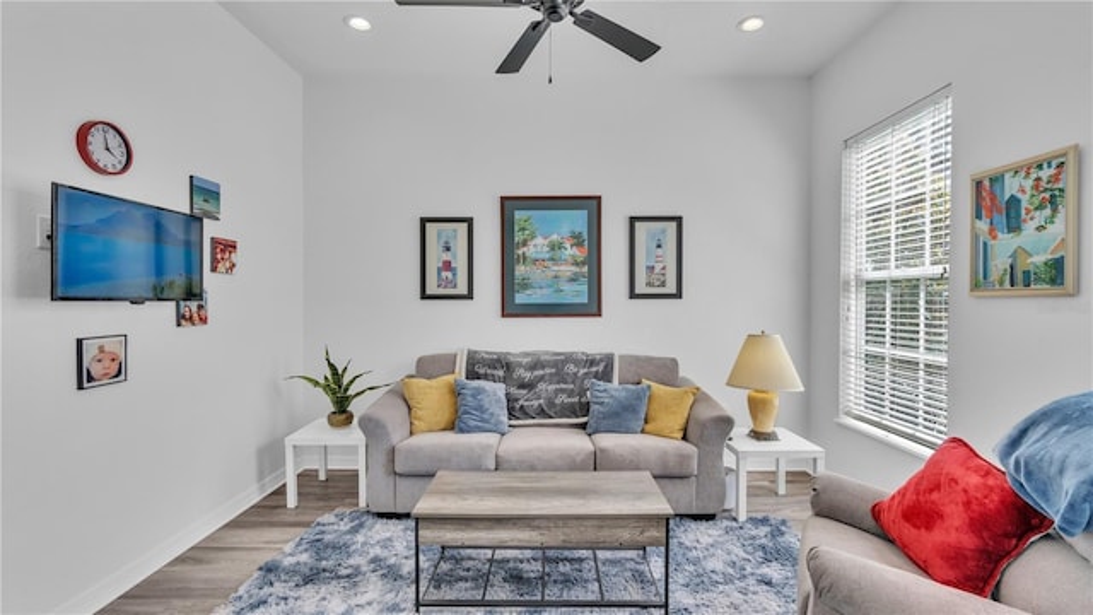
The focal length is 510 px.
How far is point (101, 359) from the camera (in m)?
2.15
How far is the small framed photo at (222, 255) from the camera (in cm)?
297.7
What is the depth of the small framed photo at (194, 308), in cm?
272.1
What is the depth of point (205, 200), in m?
2.82
